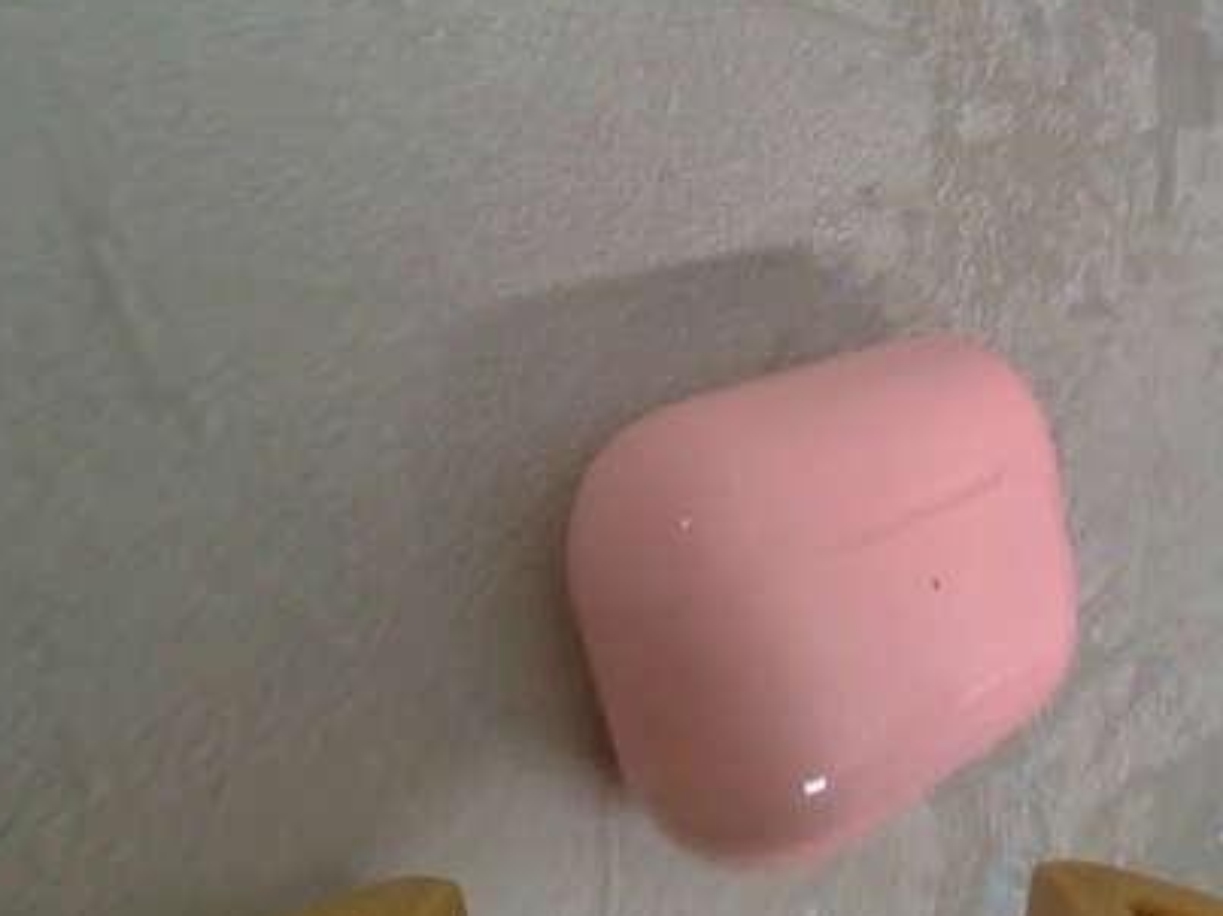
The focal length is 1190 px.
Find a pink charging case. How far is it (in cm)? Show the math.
Location: (823, 580)
Edges: (770, 378), (894, 810)
Size in the image = √((894 - 770)² + (810 - 378)²) = 449 px
Physical size ≈ 4.3 cm
Distance = focal length × physical size / size in the image = 1190 × 4.3 / 449 = 11.4 cm
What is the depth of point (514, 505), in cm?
11.0
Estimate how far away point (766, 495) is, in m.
0.10
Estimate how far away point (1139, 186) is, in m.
0.18
